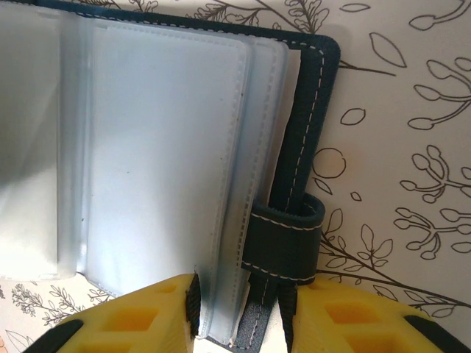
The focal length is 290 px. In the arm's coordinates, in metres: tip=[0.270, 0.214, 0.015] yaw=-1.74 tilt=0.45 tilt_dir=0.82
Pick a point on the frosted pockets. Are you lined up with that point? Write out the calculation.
Frosted pockets: at (162, 147)
Going straight down, the gripper lands at: (241, 285)
Error right in the image ≈ -0.022 m
Error up in the image ≈ 0.045 m
Image right, in the arm's axes = (cos(yaw), sin(yaw)) = (cos(-1.74), sin(-1.74)) = (-0.168, -0.986)
Image up, in the arm's axes = (-sin(yaw), cos(yaw)) = (0.986, -0.168)
Move = error right × image right + error up × image up = -0.022 × (-0.168, -0.986) + 0.045 × (0.986, -0.168) = (0.048, 0.014) m
Target = tip + move = (0.270, 0.214) + (0.048, 0.014) = (0.318, 0.228) m
Length of the move = √(0.048² + 0.014²) = 0.050 m
Lined up (within 0.02 m)? 0.050 ≥ 0.02, so no
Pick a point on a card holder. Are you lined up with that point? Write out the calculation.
Card holder: at (309, 109)
Going straight down, the gripper lands at: (241, 285)
Error right in the image ≈ 0.020 m
Error up in the image ≈ 0.055 m
Image right, in the arm's axes = (cos(yaw), sin(yaw)) = (cos(-1.74), sin(-1.74)) = (-0.168, -0.986)
Image up, in the arm's axes = (-sin(yaw), cos(yaw)) = (0.986, -0.168)
Move = error right × image right + error up × image up = 0.020 × (-0.168, -0.986) + 0.055 × (0.986, -0.168) = (0.051, -0.029) m
Target = tip + move = (0.270, 0.214) + (0.051, -0.029) = (0.321, 0.185) m
Length of the move = √(0.051² + (-0.029)²) = 0.059 m
Lined up (within 0.02 m)? 0.059 ≥ 0.02, so no
